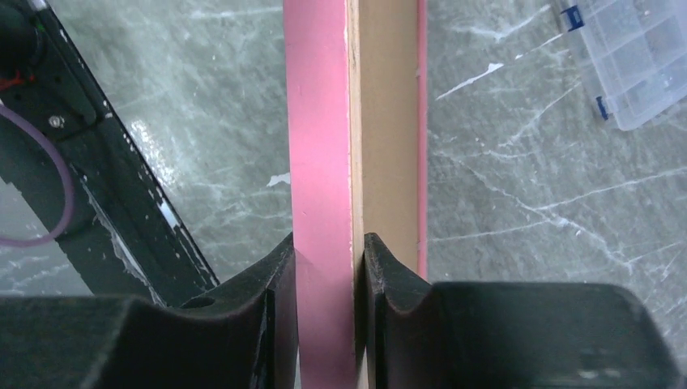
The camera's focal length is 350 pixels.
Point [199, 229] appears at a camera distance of 40 cm.
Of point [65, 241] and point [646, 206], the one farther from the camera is point [646, 206].
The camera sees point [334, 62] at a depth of 10 cm.
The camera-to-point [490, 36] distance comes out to 43 cm.
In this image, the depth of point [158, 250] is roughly 39 cm.
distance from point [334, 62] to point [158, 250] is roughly 37 cm
